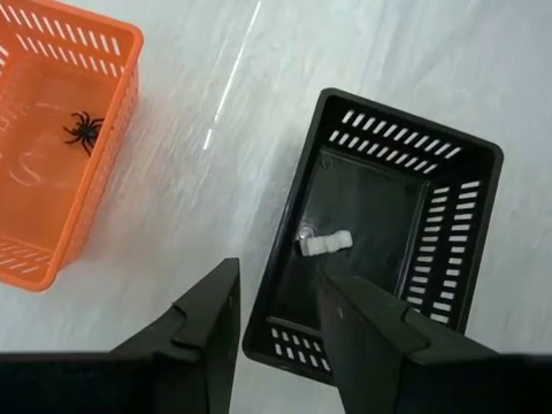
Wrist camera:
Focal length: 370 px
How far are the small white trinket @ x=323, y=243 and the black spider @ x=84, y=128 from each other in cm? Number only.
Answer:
17.2
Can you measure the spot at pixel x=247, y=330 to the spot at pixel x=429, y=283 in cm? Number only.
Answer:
11.7
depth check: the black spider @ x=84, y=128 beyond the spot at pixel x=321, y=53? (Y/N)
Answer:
N
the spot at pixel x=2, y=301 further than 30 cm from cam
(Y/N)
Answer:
N
